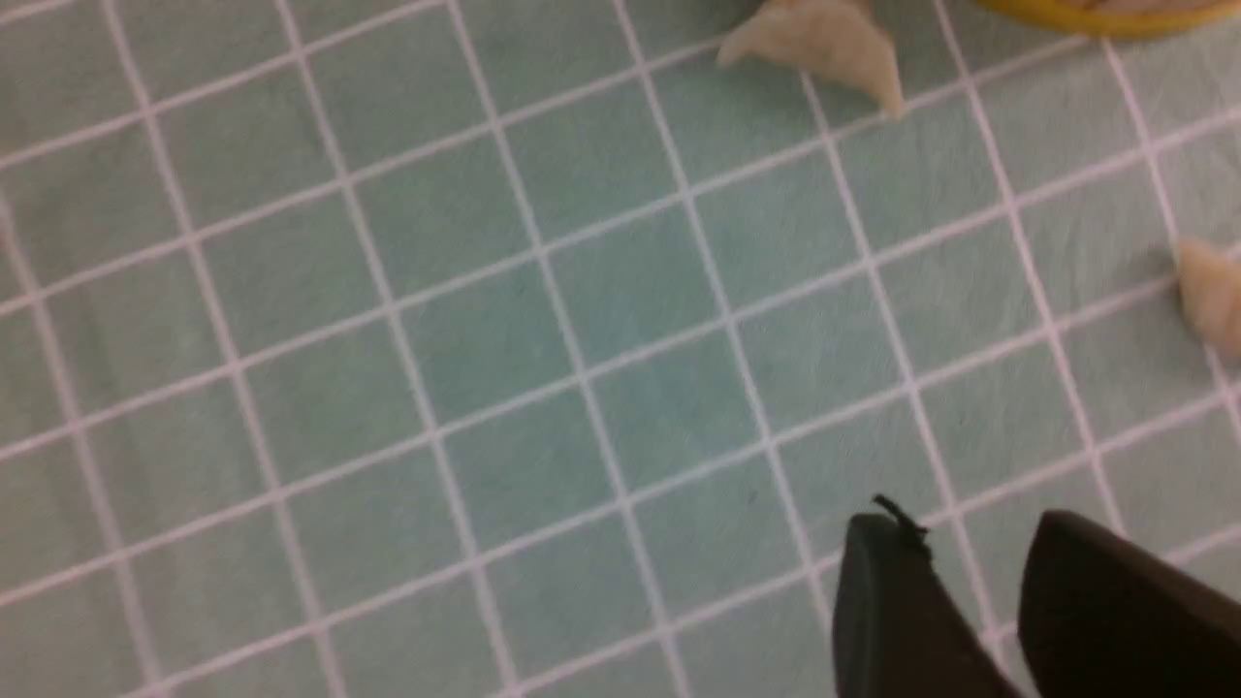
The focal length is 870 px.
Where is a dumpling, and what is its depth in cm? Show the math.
Location: (1208, 272)
Endpoints: (1209, 244), (1209, 343)
Apparent size = 343 - 244 = 99 px
Physical size ≈ 3.3 cm
Distance from the camera = focal length × physical size / apparent size = 870 × 3.3 / 99 = 29.0 cm
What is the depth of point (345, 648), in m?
0.256
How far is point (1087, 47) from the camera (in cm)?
28.9
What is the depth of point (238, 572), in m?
0.254
